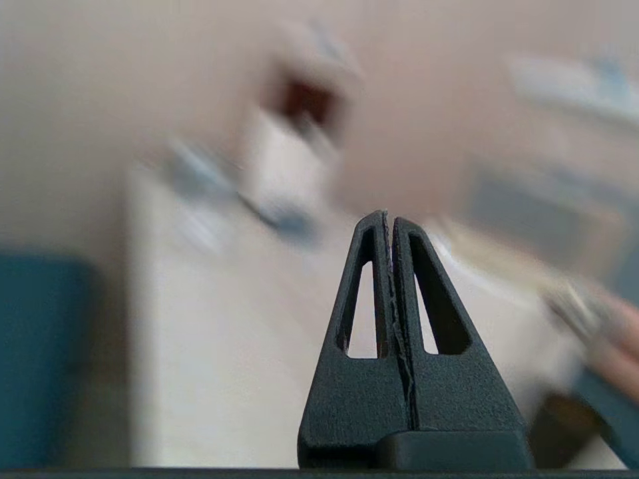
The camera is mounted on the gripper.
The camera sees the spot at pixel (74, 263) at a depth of 1325 millimetres.
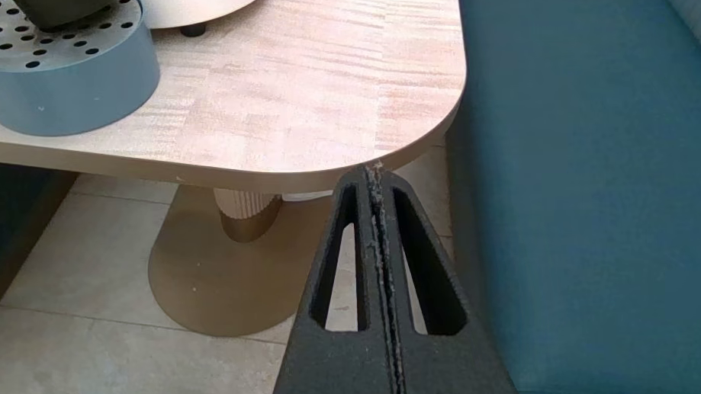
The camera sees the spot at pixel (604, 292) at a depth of 611 millimetres.
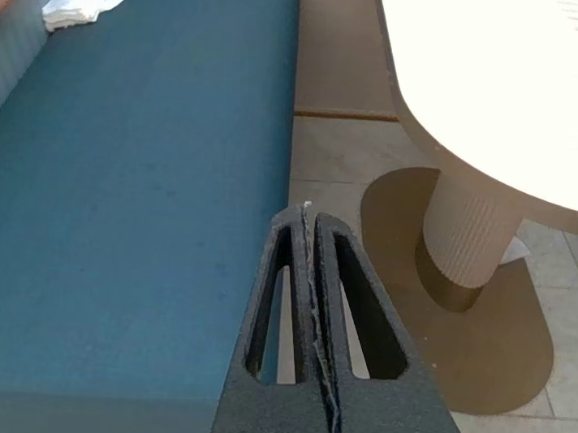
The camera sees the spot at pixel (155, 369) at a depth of 563 millimetres.
